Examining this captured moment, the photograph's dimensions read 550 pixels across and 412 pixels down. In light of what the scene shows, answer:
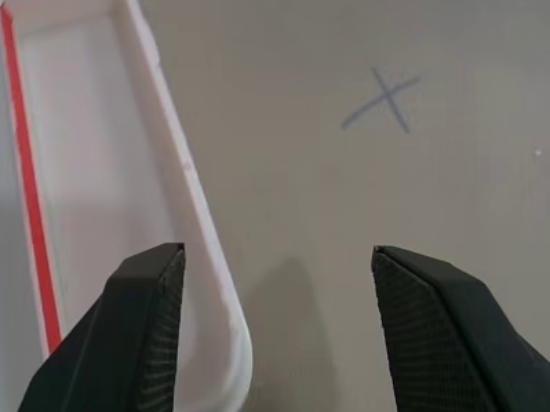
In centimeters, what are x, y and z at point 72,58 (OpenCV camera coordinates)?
(-6.4, -4.7, 17.0)

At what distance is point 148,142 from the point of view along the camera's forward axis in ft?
0.507

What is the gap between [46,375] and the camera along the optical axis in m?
0.064

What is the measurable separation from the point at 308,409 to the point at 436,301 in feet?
0.170

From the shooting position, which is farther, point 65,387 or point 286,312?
point 286,312

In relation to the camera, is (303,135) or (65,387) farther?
(303,135)

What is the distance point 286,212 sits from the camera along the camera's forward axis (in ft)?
0.457

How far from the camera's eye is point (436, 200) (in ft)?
0.476

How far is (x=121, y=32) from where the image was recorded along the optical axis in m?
0.174

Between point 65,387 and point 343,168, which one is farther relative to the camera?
point 343,168

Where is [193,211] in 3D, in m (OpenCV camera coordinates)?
(-0.020, 0.001, 0.131)

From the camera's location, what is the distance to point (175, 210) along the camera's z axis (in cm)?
14.2

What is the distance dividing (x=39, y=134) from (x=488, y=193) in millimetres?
125

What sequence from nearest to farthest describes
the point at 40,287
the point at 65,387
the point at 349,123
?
the point at 65,387 < the point at 40,287 < the point at 349,123

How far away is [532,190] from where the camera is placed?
14.7cm

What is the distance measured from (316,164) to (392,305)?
0.061 m

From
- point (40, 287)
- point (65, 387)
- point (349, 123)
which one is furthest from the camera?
point (349, 123)

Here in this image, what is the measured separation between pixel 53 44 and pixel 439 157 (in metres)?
0.124

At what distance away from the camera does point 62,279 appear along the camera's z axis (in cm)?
13.2

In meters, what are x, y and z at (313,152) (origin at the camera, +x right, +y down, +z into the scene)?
(0.010, -0.015, 0.151)

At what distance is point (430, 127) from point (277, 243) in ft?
0.190

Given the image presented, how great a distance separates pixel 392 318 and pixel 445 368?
0.081 feet

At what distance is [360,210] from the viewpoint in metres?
0.142
